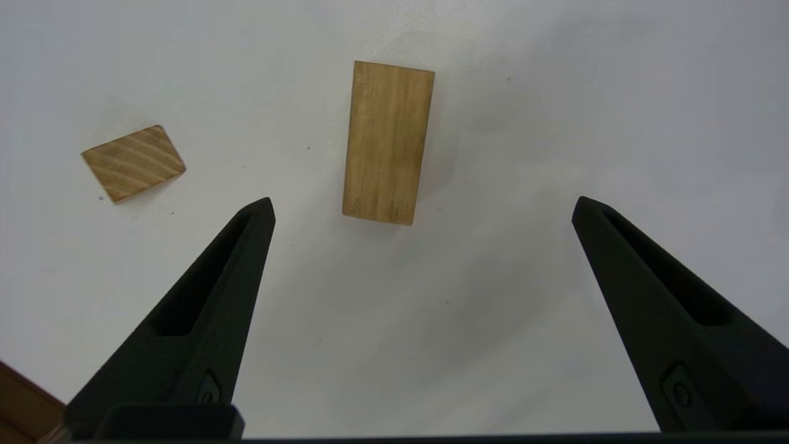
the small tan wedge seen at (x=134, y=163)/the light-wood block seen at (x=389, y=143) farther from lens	The small tan wedge.
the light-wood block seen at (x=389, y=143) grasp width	29 mm.
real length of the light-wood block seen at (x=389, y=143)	58 mm.
